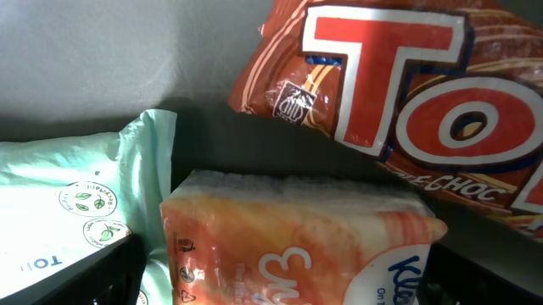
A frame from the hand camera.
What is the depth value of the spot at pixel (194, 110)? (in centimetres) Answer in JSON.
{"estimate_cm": 8.7}
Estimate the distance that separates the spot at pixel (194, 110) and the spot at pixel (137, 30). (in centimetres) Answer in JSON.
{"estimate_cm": 2.8}
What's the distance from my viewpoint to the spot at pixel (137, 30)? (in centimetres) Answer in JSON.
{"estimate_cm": 8.1}
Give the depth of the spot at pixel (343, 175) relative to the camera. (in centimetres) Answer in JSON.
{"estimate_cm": 8.9}
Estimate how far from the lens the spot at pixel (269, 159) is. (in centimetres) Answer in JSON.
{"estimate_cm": 9.0}
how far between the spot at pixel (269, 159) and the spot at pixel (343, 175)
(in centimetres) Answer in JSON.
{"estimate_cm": 2.4}
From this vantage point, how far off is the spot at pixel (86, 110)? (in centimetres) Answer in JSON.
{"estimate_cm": 9.1}
